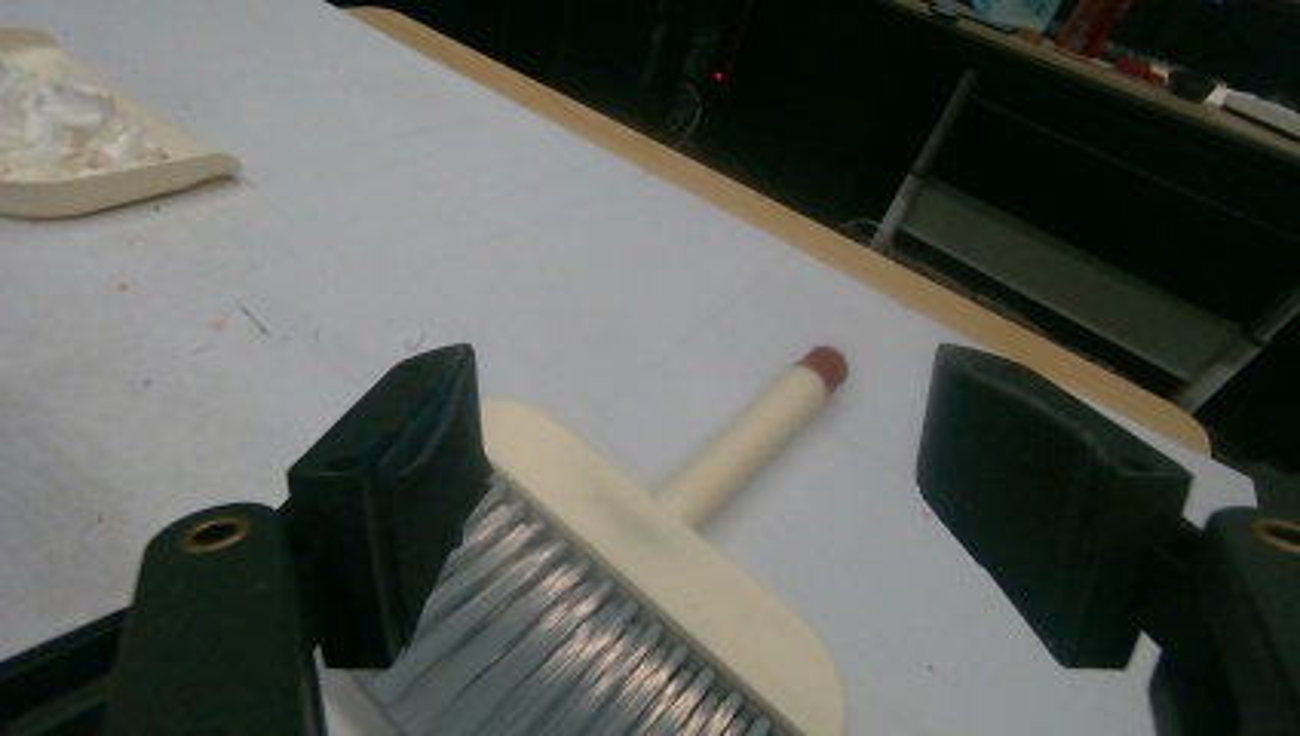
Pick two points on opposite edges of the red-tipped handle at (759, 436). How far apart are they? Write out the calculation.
Physical span ≈ 2.0 cm
Edges: (740, 417), (775, 452)
Span in the image = √((775 − 740)² + (452 − 417)²) = 49 px
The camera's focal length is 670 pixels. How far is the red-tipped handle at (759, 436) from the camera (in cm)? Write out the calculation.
Depth = focal length × physical span / span in the image = 670 × 2.0 / 49 = 27.3 cm
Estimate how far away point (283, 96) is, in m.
0.42
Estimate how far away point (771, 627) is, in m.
0.20
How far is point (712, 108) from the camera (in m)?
1.84
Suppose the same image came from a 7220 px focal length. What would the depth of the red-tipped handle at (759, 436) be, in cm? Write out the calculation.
Depth = focal length × physical span / span in the image = 7220 × 2.0 / 49 = 294.7 cm
